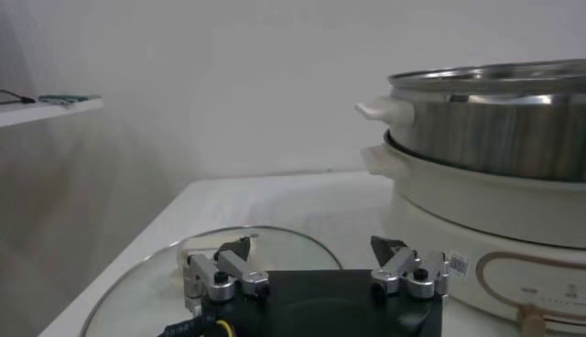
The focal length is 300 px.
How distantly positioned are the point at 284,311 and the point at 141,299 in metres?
0.282

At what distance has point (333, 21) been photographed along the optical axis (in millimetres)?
596

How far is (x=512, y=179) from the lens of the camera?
0.227m

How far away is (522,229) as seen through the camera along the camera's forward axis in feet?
0.788

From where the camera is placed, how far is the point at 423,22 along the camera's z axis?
1.940ft

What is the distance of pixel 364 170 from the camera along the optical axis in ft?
2.280

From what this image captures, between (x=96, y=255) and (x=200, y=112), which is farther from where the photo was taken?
(x=96, y=255)

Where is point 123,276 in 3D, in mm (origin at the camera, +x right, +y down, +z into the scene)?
(-226, 136, 390)

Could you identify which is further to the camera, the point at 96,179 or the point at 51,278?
the point at 51,278

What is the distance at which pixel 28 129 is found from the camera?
0.688 meters

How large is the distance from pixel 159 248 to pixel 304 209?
0.242 m

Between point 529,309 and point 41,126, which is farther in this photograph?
point 41,126

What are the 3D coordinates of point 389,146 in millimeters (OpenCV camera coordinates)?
(104, -28, 334)

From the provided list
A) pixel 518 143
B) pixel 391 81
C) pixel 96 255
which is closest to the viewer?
pixel 518 143

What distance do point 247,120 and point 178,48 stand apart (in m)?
0.205

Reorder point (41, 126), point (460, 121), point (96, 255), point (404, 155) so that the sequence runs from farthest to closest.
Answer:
point (96, 255) → point (41, 126) → point (404, 155) → point (460, 121)

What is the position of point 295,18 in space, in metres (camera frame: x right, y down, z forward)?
(-0.001, -0.304, 0.597)

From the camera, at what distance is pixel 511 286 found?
25.6cm

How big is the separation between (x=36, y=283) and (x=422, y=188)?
1.055m

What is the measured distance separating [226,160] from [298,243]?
1.131ft

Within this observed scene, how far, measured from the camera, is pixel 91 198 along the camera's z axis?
2.440 feet

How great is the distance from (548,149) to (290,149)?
0.517 metres

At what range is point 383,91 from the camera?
0.640 metres
